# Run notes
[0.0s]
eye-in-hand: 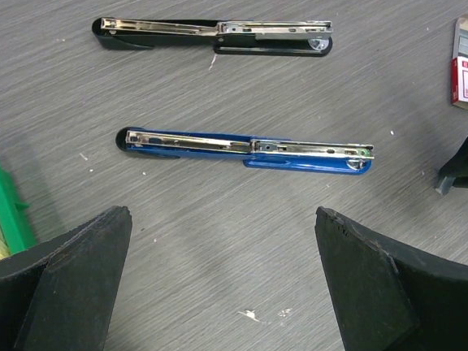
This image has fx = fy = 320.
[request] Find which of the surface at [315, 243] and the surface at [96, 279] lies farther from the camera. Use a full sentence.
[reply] Between the surface at [96, 279] and the surface at [315, 243], the one that lies farther from the camera is the surface at [315, 243].
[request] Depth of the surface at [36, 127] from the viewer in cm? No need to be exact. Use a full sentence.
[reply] The surface at [36, 127] lies at roughly 34 cm from the camera.
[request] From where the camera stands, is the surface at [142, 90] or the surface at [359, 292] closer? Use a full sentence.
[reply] Looking at the surface at [142, 90] and the surface at [359, 292], what sits nearer the lens is the surface at [359, 292].
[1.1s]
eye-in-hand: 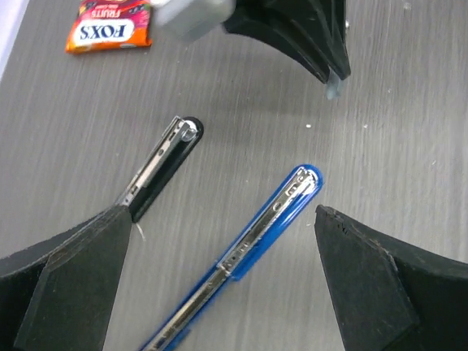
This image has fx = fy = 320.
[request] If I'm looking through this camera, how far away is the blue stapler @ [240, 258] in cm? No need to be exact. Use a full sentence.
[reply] Along the camera's viewing axis, the blue stapler @ [240, 258] is 33 cm out.
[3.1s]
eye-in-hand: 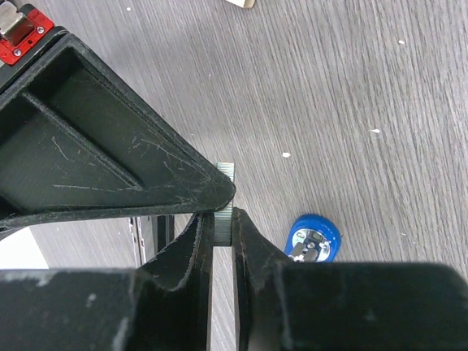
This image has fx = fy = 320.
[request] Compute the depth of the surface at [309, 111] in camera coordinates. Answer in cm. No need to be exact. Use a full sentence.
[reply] Along the camera's viewing axis, the surface at [309, 111] is 21 cm out.
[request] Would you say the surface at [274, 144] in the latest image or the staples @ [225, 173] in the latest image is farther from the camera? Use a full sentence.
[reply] For the surface at [274, 144] in the latest image versus the staples @ [225, 173] in the latest image, the deeper object is the surface at [274, 144] in the latest image.
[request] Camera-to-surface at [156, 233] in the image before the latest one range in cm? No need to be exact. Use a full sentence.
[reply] The camera's distance to the surface at [156, 233] in the image before the latest one comes out to 39 cm.
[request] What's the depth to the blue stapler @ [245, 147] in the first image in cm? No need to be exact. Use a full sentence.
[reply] The camera's distance to the blue stapler @ [245, 147] in the first image comes out to 34 cm.
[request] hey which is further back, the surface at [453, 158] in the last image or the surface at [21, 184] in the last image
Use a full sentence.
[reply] Between the surface at [453, 158] in the last image and the surface at [21, 184] in the last image, the more distant from the lens is the surface at [453, 158] in the last image.
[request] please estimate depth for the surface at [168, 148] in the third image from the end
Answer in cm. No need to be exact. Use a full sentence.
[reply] As far as I can tell, the surface at [168, 148] in the third image from the end is 33 cm from the camera.
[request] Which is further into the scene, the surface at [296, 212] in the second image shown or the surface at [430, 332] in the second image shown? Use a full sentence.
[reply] Between the surface at [296, 212] in the second image shown and the surface at [430, 332] in the second image shown, the more distant from the lens is the surface at [296, 212] in the second image shown.
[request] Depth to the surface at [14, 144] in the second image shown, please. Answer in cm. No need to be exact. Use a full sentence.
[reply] The distance from the camera to the surface at [14, 144] in the second image shown is 48 cm.
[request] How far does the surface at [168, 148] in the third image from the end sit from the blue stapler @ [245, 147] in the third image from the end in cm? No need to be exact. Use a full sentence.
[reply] In the real scene, the blue stapler @ [245, 147] in the third image from the end and the surface at [168, 148] in the third image from the end are separated by 8 cm, point to point.
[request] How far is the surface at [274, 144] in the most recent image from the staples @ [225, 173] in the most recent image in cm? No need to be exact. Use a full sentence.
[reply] The estimated distance from the staples @ [225, 173] in the most recent image to the surface at [274, 144] in the most recent image is 11 cm.
